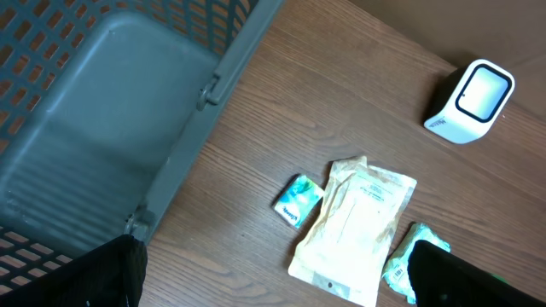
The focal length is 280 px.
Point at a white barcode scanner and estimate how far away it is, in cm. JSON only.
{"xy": [474, 90], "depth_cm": 45.8}
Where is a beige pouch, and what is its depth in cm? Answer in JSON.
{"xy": [342, 251], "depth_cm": 43.6}
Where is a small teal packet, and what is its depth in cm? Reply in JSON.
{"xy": [302, 195], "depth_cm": 44.0}
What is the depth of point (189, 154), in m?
0.188
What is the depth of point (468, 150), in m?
0.528
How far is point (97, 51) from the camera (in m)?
0.418
